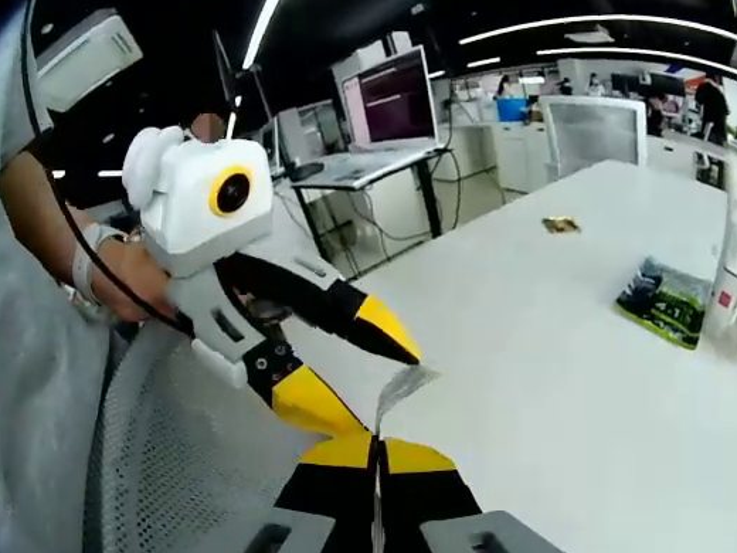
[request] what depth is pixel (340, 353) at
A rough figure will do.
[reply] 13 in
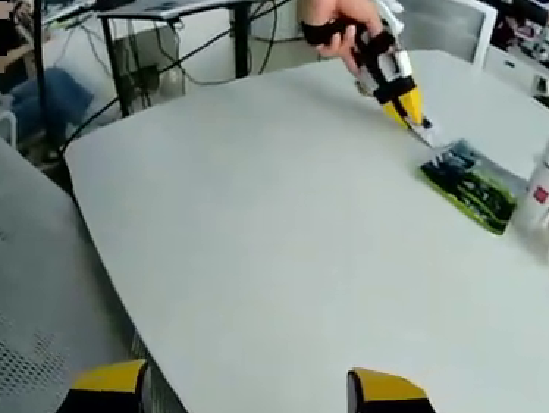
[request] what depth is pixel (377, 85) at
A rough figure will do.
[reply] 14 in
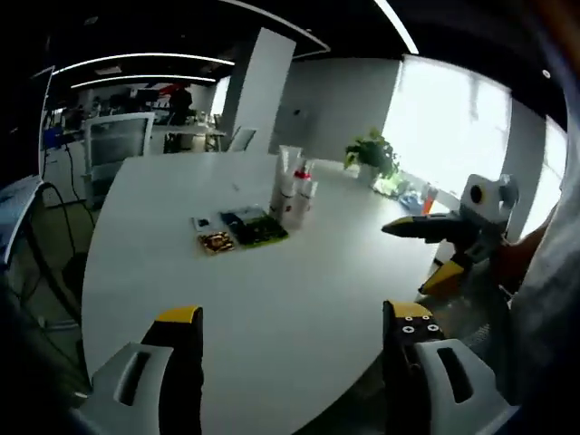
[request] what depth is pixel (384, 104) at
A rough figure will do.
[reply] 85 in
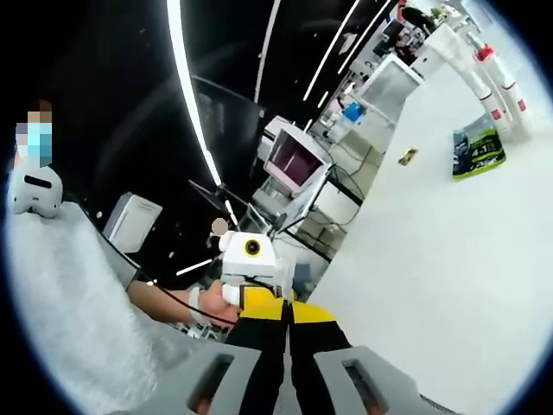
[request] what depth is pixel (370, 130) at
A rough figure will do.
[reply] 92 in
